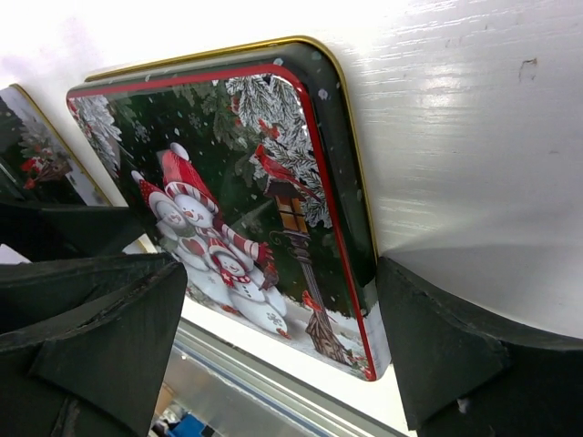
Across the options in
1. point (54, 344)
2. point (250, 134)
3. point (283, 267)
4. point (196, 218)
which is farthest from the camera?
point (196, 218)

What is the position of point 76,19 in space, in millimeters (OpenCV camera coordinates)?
(-101, -94, 167)

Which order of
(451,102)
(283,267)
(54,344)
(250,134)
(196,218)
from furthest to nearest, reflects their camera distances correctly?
1. (196,218)
2. (283,267)
3. (250,134)
4. (451,102)
5. (54,344)

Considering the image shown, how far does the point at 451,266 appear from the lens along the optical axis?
0.411 ft

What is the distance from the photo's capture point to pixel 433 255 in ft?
0.42

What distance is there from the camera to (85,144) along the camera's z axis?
0.25 meters

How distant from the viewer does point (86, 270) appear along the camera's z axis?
159 mm

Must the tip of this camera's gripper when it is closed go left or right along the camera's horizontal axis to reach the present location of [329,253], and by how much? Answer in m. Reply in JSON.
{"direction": "right", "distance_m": 0.019}

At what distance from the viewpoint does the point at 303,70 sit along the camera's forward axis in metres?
0.10

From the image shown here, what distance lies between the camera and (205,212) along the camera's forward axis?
0.17 m

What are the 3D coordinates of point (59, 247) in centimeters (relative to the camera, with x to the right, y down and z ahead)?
(-15.2, 1.7, 23.2)

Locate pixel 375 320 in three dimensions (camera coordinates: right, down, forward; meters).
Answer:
(0.036, 0.043, 0.156)

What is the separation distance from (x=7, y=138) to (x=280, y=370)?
0.905ft

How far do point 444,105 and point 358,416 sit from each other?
0.25m

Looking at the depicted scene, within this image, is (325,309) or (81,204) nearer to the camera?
(325,309)

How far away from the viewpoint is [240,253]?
176 mm

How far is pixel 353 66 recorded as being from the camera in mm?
102

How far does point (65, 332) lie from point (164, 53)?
115 mm

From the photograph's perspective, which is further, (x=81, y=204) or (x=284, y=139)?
(x=81, y=204)

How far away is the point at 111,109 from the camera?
0.536 feet

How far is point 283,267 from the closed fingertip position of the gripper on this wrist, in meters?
0.01

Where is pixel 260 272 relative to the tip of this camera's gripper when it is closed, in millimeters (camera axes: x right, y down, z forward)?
(-10, 6, 26)

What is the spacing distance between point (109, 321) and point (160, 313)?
33mm

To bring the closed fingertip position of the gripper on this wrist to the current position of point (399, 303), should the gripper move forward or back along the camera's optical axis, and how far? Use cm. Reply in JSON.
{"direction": "back", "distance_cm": 3.1}

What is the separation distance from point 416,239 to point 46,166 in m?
0.27

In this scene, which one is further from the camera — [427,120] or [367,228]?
[367,228]
